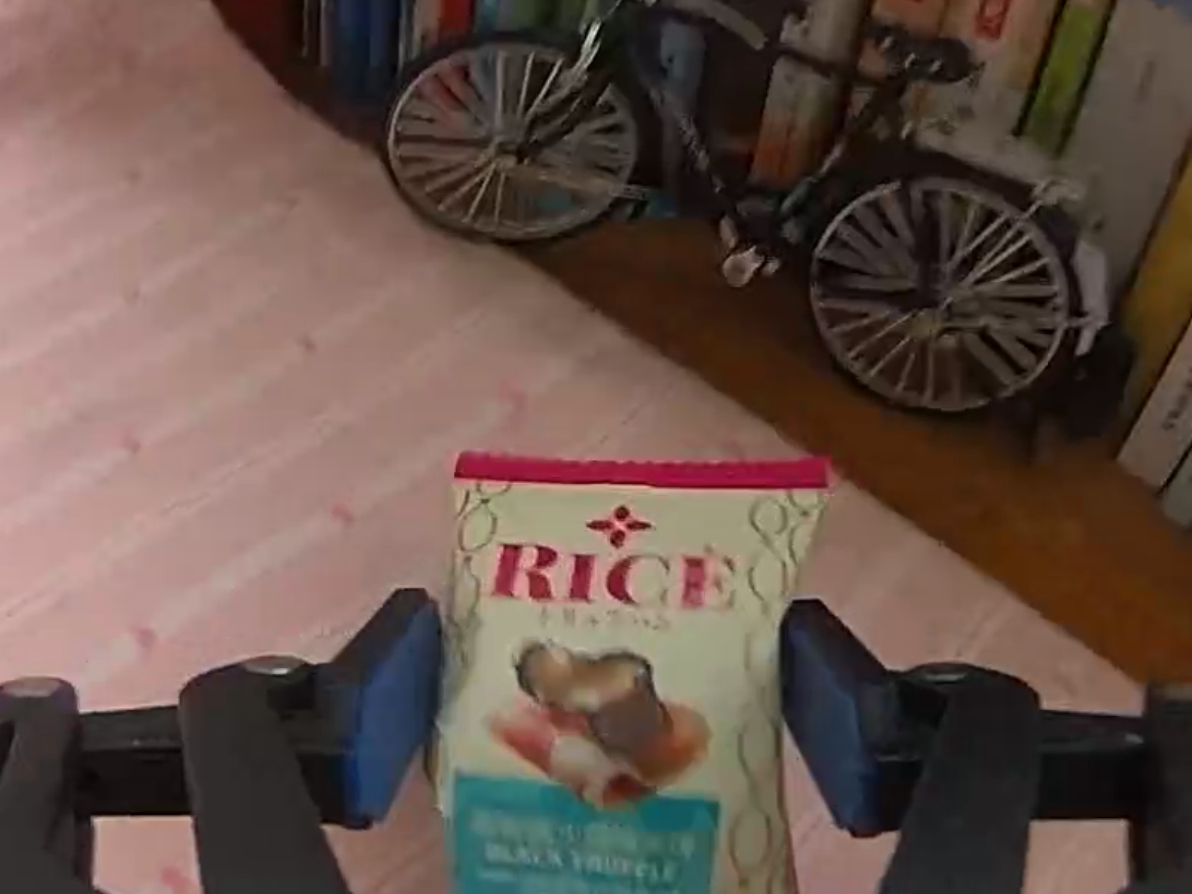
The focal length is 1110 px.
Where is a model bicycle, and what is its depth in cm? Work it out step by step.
Location: (949, 284)
Edges: (569, 34), (1027, 394)
Size in pixels = √((1027 − 569)² + (394 − 34)²) = 583 px
Physical size ≈ 13.7 cm
Distance from the camera = focal length × physical size / size in pixels = 1110 × 13.7 / 583 = 26.1 cm
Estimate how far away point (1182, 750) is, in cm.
7.4
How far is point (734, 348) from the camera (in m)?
0.27
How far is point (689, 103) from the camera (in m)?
0.27
